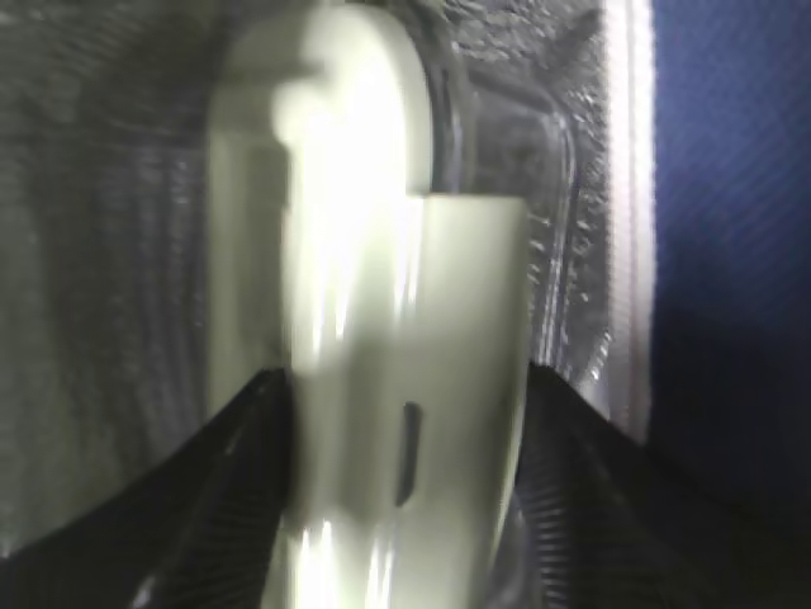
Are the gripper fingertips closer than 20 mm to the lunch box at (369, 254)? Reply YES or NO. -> NO
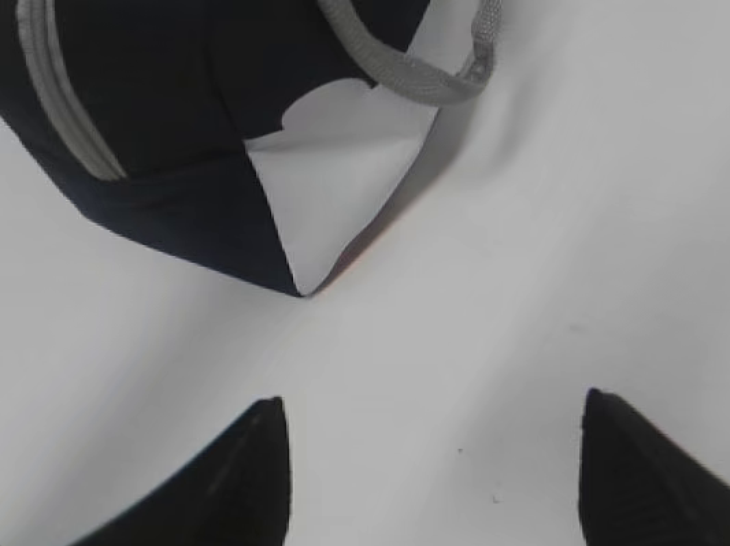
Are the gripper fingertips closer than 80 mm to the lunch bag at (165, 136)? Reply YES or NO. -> NO
